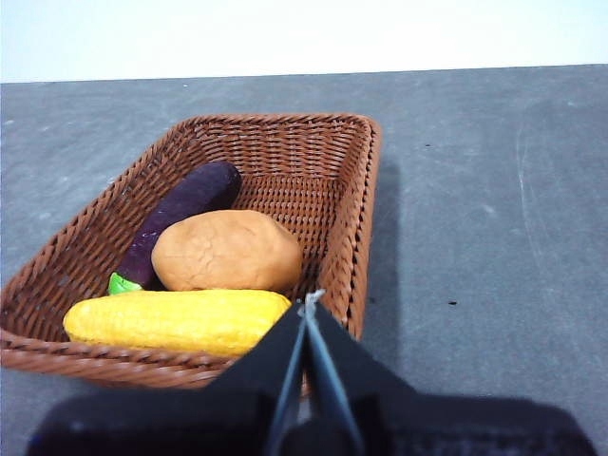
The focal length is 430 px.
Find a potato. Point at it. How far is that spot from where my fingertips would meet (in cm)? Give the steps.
Where the fingertips would meet: at (311, 309), depth ≈ 13.4 cm
Potato: at (218, 249), depth ≈ 23.9 cm
Ahead = object depth - fingertip depth = 23.9 - 13.4 = 10.5 cm
Right of the fingertips ≈ -5.2 cm
Down from the fingertips ≈ -1.3 cm
Total distance = √(ahead² + right² + down²) = √(10.5² + (-5.2)² + (-1.3)²) = 11.8 cm
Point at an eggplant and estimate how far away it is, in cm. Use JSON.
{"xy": [210, 187], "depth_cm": 33.3}
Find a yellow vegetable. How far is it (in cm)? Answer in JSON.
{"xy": [216, 322], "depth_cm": 21.4}
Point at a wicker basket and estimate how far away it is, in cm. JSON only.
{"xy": [307, 166], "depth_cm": 40.7}
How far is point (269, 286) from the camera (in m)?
0.242
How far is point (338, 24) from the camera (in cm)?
66.5
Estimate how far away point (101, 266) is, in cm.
28.0
